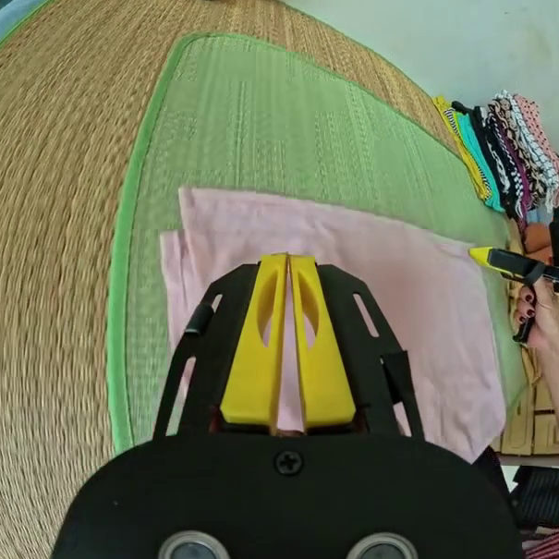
Estimate the true distance between the spot at pixel (291, 226) and the spot at pixel (115, 216). -> 167 millimeters.
Please report the distance between the lens and the spot at pixel (164, 54). -> 235 millimeters.
Of the two, the spot at pixel (115, 216) and the spot at pixel (301, 105), which is closest to the camera? -> The spot at pixel (115, 216).
How far does the spot at pixel (291, 226) lie from the point of view of this shot? -> 263 millimeters.
What's the distance to the spot at pixel (262, 94) from the camera position? -> 294 millimeters.
Relative to the spot at pixel (245, 89), how far back does the spot at pixel (375, 176) sit? -> 84 millimeters.
What distance separates the spot at pixel (245, 89) from the spot at pixel (262, 94)? -> 25 millimeters.
